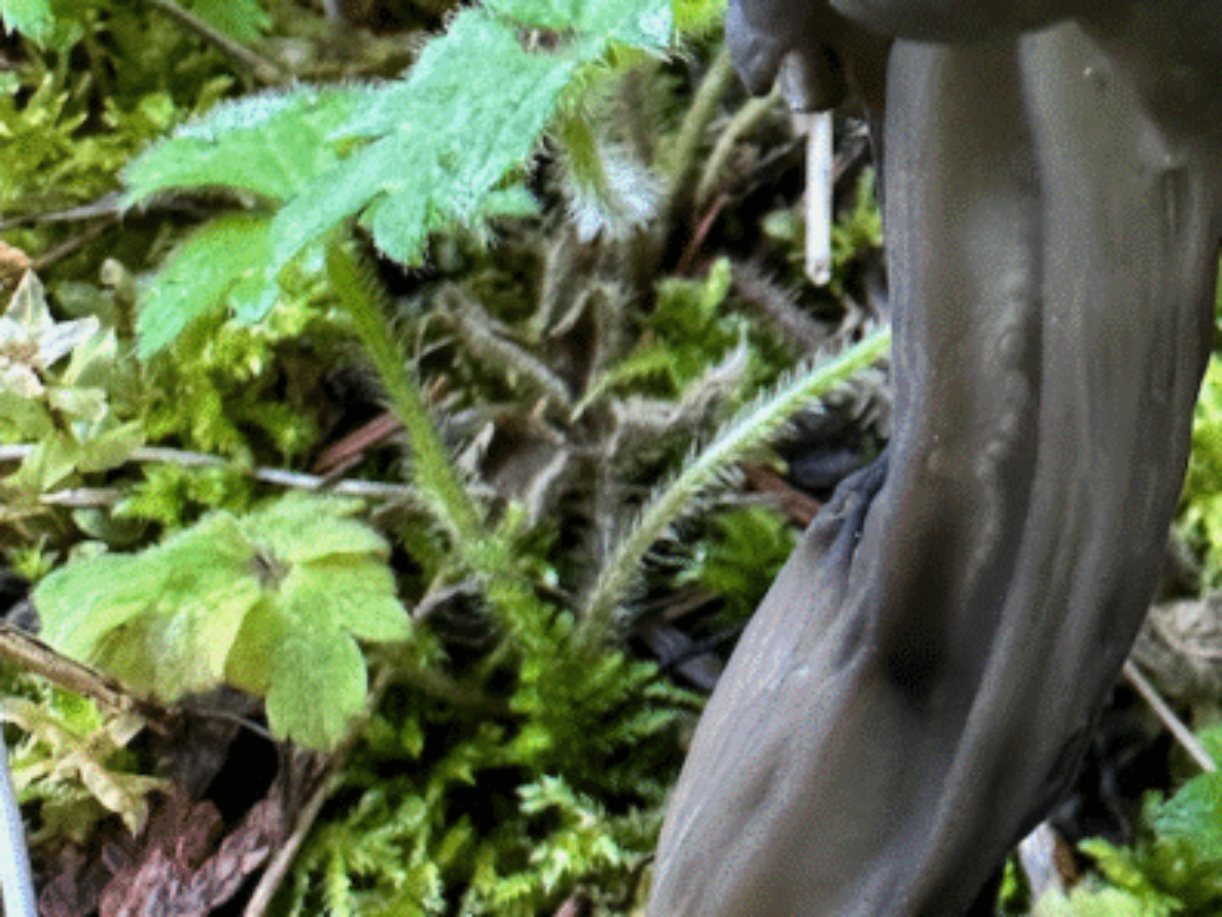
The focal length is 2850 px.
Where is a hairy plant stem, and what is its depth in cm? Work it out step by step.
Pixel: (436, 455)
Opposite edges: (334, 245), (532, 649)
Size in the image = √((532 - 334)² + (649 - 245)²) = 450 px
Actual size ≈ 2.6 cm
Distance from the camera = focal length × actual size / size in the image = 2850 × 2.6 / 450 = 16.5 cm
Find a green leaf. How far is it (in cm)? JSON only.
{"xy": [445, 106], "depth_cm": 14.8}
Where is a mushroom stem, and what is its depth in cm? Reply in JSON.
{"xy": [930, 594], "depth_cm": 13.8}
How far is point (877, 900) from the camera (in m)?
0.144
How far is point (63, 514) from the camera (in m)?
0.178
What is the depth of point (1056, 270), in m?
0.126
